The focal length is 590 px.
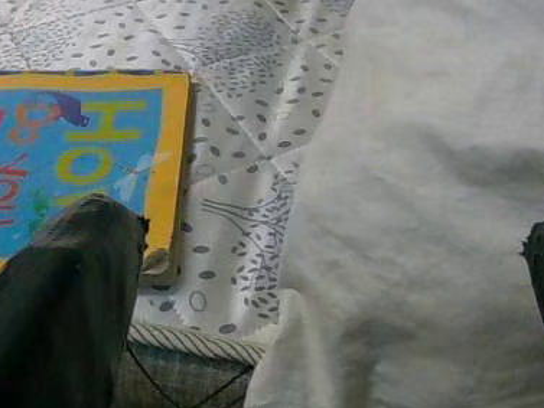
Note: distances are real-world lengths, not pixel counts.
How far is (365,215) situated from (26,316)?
174 millimetres

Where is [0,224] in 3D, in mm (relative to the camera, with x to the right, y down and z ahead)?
(-143, 11, 315)

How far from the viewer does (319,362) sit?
0.835 feet

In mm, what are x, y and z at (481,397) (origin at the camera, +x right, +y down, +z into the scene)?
(79, 73, 220)

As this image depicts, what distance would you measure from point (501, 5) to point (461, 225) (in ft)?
0.287

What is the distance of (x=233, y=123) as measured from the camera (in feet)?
1.269

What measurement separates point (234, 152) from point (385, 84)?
14.7 cm

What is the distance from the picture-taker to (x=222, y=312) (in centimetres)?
29.4

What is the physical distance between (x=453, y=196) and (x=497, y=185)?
0.051 ft

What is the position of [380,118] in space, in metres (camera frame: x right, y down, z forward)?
(0.043, -0.034, 0.233)

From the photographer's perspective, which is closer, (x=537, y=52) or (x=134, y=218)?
(x=134, y=218)

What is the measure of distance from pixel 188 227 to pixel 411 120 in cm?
15.1

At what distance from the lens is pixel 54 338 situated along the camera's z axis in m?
0.066

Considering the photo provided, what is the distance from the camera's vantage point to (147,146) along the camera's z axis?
355 millimetres

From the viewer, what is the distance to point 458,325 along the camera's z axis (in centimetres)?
20.9

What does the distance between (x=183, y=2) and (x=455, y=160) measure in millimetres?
339

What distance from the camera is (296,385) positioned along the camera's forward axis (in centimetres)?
25.7

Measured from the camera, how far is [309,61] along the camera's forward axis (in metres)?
0.437

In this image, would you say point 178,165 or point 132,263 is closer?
point 132,263

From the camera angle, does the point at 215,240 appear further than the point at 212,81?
No

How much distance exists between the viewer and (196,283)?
303 millimetres

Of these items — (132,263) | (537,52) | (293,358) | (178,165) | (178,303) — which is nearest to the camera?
(132,263)

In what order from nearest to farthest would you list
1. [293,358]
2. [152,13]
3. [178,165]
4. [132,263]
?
[132,263]
[293,358]
[178,165]
[152,13]
